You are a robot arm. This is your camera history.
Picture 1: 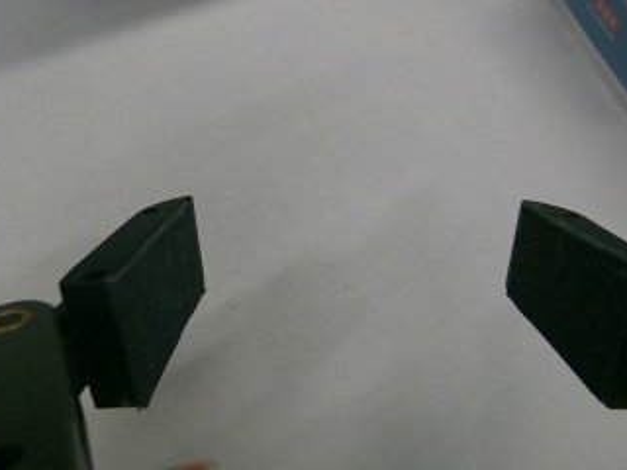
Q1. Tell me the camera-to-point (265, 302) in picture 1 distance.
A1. 13.3 centimetres

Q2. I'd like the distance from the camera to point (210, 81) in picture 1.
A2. 16.9 centimetres

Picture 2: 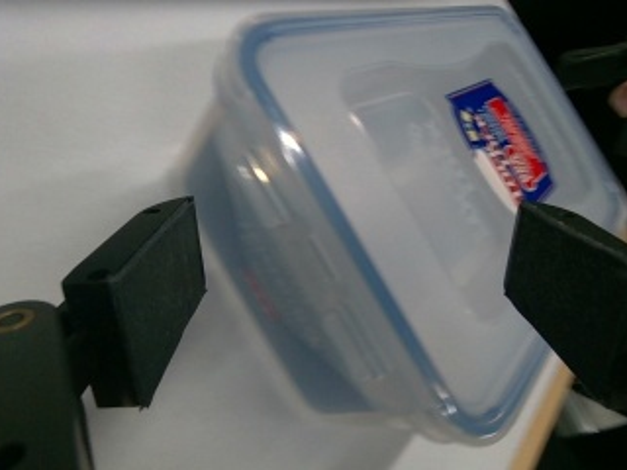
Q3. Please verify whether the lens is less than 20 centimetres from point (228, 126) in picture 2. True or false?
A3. True

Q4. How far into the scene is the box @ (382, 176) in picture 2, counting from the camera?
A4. 11.3 centimetres

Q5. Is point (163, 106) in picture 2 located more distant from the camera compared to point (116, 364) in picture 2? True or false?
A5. True

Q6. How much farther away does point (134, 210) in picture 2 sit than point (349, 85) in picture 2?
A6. 2.6 centimetres

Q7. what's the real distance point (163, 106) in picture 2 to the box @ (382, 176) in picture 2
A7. 9.8 centimetres

